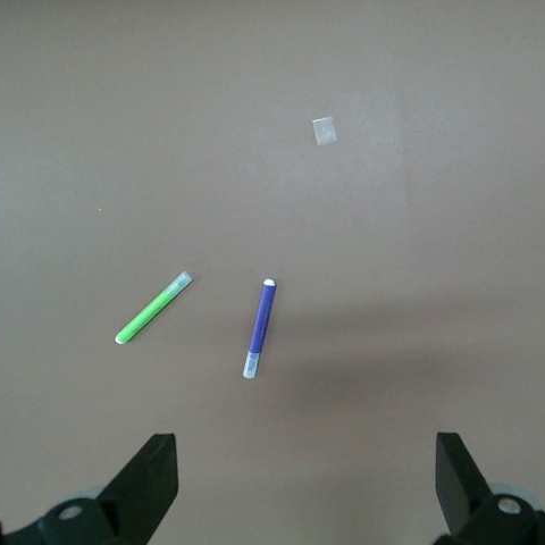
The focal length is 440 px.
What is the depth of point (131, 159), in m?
0.55
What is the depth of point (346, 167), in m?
0.53
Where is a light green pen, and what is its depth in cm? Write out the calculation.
Pixel: (161, 301)
Edges: (117, 342), (189, 275)
Apparent size = √((189 − 117)² + (342 − 275)²) = 98 px
True size ≈ 13.4 cm
Depth = focal length × true size / apparent size = 440 × 13.4 / 98 = 60.2 cm
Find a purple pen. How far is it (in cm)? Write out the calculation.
Pixel: (269, 284)
Edges: (249, 377), (271, 279)
Apparent size = √((271 − 249)² + (377 − 279)²) = 100 px
True size ≈ 13.4 cm
Depth = focal length × true size / apparent size = 440 × 13.4 / 100 = 59.0 cm
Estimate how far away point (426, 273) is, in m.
0.55
